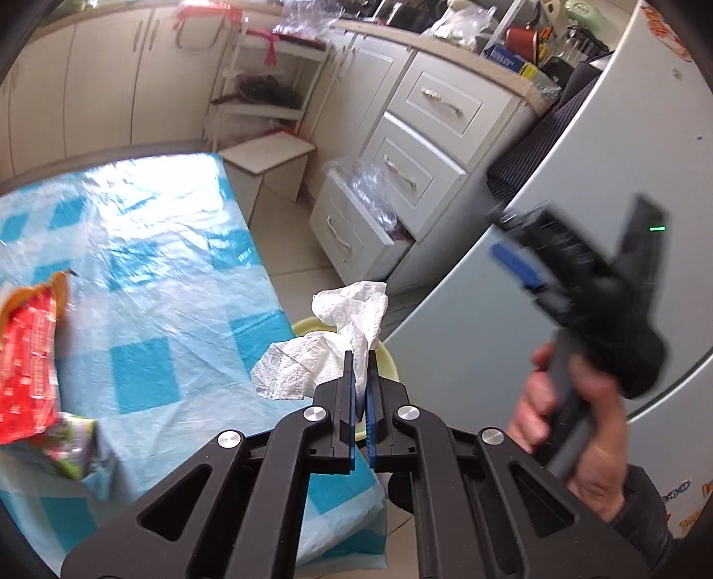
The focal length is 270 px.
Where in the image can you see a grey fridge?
(579, 147)

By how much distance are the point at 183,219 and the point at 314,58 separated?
93.9 cm

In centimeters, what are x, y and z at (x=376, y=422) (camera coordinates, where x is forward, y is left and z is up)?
(7.7, -0.7, -4.0)

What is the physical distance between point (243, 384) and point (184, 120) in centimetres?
126.6

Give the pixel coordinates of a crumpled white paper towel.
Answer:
(352, 321)

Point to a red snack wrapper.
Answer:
(27, 356)

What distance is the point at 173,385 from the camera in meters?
0.164

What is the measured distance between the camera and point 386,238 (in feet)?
2.111

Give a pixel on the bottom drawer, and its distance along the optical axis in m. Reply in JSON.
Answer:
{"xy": [357, 223], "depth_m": 0.705}

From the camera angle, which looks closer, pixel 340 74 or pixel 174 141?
pixel 340 74

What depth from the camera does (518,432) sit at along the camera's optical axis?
135mm

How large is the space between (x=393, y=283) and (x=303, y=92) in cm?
90.0

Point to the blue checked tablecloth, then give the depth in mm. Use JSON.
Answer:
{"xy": [147, 267], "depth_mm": 210}

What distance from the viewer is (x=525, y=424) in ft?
0.430

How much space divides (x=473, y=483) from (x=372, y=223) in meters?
0.646

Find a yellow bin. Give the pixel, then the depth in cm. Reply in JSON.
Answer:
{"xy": [387, 356], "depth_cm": 48.0}

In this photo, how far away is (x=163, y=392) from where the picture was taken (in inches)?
6.17

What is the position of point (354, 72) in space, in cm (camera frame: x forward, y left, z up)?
(71.2, -0.2, 72.9)

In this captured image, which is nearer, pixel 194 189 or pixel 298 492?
pixel 298 492

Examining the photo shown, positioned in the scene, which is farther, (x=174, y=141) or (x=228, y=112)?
(x=174, y=141)

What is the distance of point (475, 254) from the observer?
0.409 m

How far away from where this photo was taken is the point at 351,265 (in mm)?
755

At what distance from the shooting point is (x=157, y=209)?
0.255 meters
